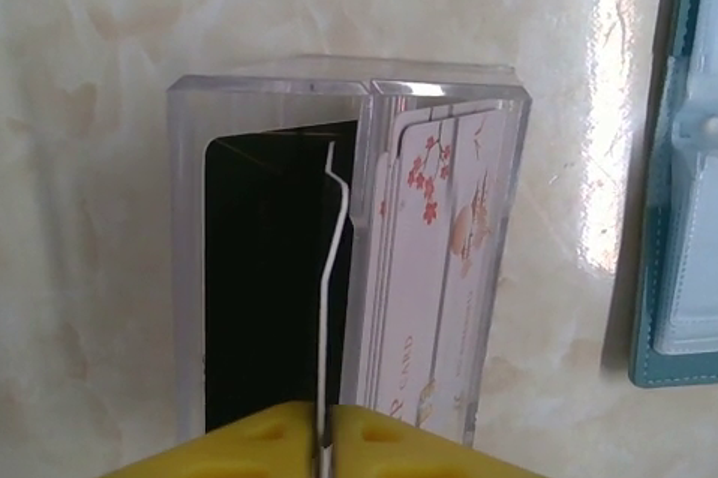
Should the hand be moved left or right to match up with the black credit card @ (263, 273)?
Left.

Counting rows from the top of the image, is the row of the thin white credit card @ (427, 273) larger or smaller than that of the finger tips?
Smaller.

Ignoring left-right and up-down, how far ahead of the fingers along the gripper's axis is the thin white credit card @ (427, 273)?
1.9 in.

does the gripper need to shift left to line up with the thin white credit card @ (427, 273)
No.

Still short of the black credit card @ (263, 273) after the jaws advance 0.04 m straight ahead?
No.

